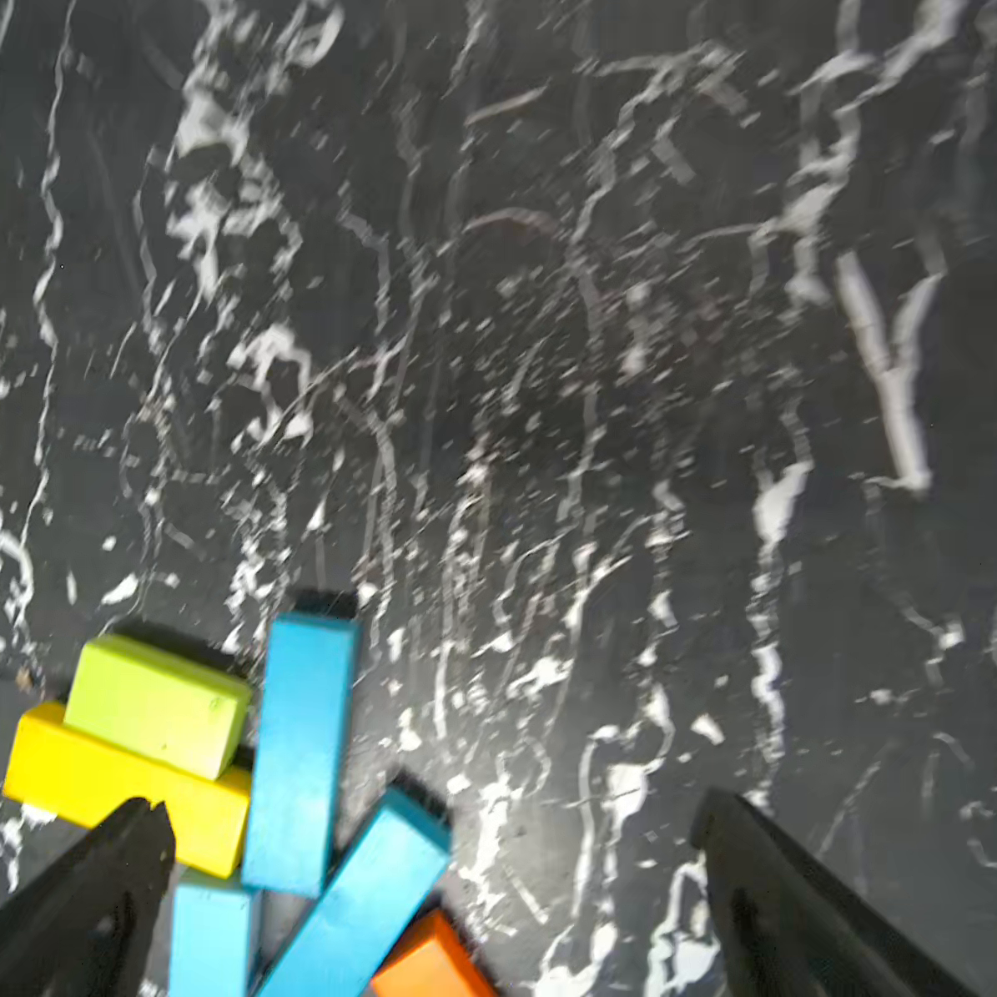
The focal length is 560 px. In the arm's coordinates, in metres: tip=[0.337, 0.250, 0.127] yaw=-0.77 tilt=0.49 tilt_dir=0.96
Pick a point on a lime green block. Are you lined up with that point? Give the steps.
Lime green block: at (156, 702)
Where the gripper would land: (468, 656)
Offset right in the picture ~ -0.111 m
Offset up in the picture ~ -0.015 m
Picture right, in the arm's axes = (cos(yaw), sin(yaw)) = (cos(-0.77), sin(-0.77)) = (0.718, -0.696)
Picture up, in the arm's axes = (-sin(yaw), cos(yaw)) = (0.696, 0.718)
Move = offset right * picture right + offset up * picture up = -0.111 * (0.718, -0.696) + (-0.015) * (0.696, 0.718) = (-0.090, 0.066) m
Target = tip + move = (0.337, 0.250) + (-0.090, 0.066) = (0.247, 0.316) m
Distance to move = sqrt((-0.090)**2 + 0.066**2) = 0.112 m
Lined up (within 0.02 m)? 0.112 >= 0.02, so no
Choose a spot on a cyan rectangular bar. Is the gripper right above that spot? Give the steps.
Cyan rectangular bar: at (306, 689)
Where the gripper would land: (468, 656)
Offset right in the picture ~ -0.056 m
Offset up in the picture ~ -0.010 m
Picture right, in the arm's axes = (cos(yaw), sin(yaw)) = (cos(-0.77), sin(-0.77)) = (0.718, -0.696)
Picture up, in the arm's axes = (-sin(yaw), cos(yaw)) = (0.696, 0.718)
Move = offset right * picture right + offset up * picture up = -0.056 * (0.718, -0.696) + (-0.010) * (0.696, 0.718) = (-0.047, 0.032) m
Target = tip + move = (0.337, 0.250) + (-0.047, 0.032) = (0.290, 0.282) m
Distance to move = sqrt((-0.047)**2 + 0.032**2) = 0.057 m
Lined up (within 0.02 m)? 0.057 >= 0.02, so no
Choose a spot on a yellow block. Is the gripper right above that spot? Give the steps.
Yellow block: at (73, 772)
Where the gripper would land: (468, 656)
Offset right in the picture ~ -0.140 m
Offset up in the picture ~ -0.040 m
Picture right, in the arm's axes = (cos(yaw), sin(yaw)) = (cos(-0.77), sin(-0.77)) = (0.718, -0.696)
Picture up, in the arm's axes = (-sin(yaw), cos(yaw)) = (0.696, 0.718)
Move = offset right * picture right + offset up * picture up = -0.140 * (0.718, -0.696) + (-0.040) * (0.696, 0.718) = (-0.128, 0.069) m
Target = tip + move = (0.337, 0.250) + (-0.128, 0.069) = (0.209, 0.319) m
Distance to move = sqrt((-0.128)**2 + 0.069**2) = 0.145 m
Lined up (within 0.02 m)? 0.145 >= 0.02, so no
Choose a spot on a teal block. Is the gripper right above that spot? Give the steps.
Teal block: at (218, 908)
Where the gripper would land: (468, 656)
Offset right in the picture ~ -0.088 m
Offset up in the picture ~ -0.084 m
Picture right, in the arm's axes = (cos(yaw), sin(yaw)) = (cos(-0.77), sin(-0.77)) = (0.718, -0.696)
Picture up, in the arm's axes = (-sin(yaw), cos(yaw)) = (0.696, 0.718)
Move = offset right * picture right + offset up * picture up = -0.088 * (0.718, -0.696) + (-0.084) * (0.696, 0.718) = (-0.122, 0.001) m
Target = tip + move = (0.337, 0.250) + (-0.122, 0.001) = (0.215, 0.251) m
Distance to move = sqrt((-0.122)**2 + 0.001**2) = 0.122 m
Lined up (within 0.02 m)? 0.122 >= 0.02, so no
